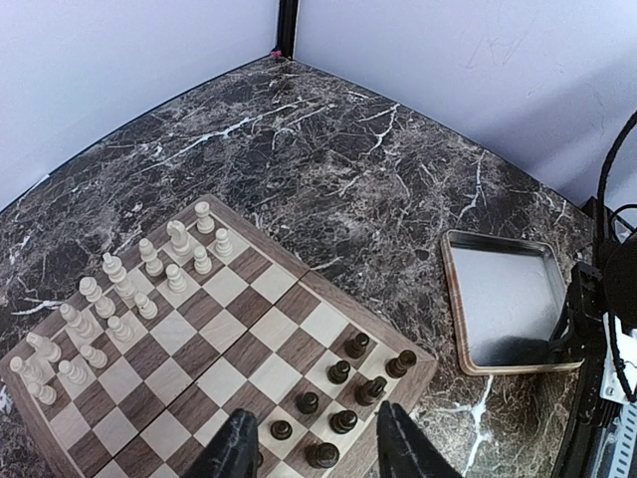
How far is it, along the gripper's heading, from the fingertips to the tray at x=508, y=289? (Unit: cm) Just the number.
23.3
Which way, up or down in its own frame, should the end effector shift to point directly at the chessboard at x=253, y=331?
down
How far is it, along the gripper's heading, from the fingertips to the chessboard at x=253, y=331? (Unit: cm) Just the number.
15.2
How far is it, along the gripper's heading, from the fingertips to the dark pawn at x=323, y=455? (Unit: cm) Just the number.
6.3
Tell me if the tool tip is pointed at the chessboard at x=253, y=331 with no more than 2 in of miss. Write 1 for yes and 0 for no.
0
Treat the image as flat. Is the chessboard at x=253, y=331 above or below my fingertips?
above
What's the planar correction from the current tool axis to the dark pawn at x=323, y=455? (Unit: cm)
right by 0.7, then down by 13.0
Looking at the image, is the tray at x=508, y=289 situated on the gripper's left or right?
right
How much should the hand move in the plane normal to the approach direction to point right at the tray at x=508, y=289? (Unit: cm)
right by 22.4, then down by 10.5
